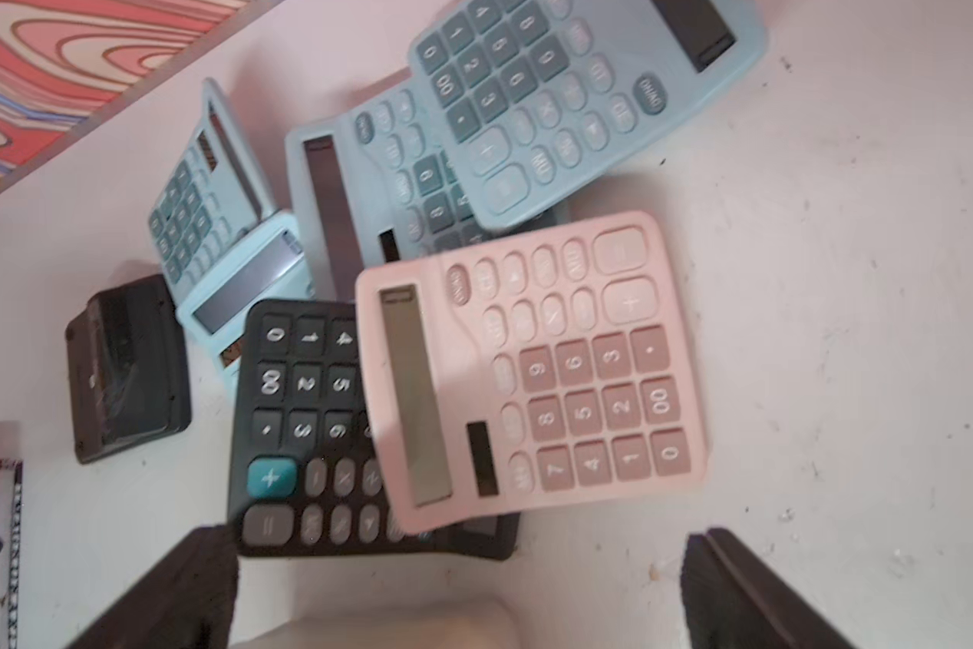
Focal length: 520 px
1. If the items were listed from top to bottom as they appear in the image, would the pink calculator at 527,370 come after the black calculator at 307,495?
no
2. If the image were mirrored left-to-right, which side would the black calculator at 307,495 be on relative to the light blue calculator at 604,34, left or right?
right
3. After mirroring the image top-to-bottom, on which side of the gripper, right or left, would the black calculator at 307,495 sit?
left
